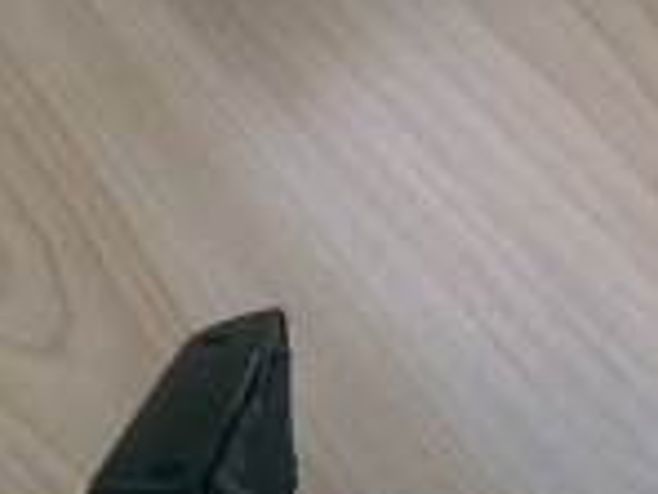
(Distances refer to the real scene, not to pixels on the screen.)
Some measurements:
Q: What's the length of the vector from point column 517, row 295 to point column 384, row 389?
A: They're about 2.9 centimetres apart.
Q: Camera distance of point column 180, row 46?
A: Close to 17.6 centimetres.
Q: depth from camera for point column 286, row 282
A: 16.0 centimetres, roughly.
Q: Distance of point column 464, row 327 from the lens?
A: Its depth is about 16.0 centimetres.
Q: Compute the depth of point column 517, row 295 in camera coordinates.
A: I'd estimate 16.4 centimetres.
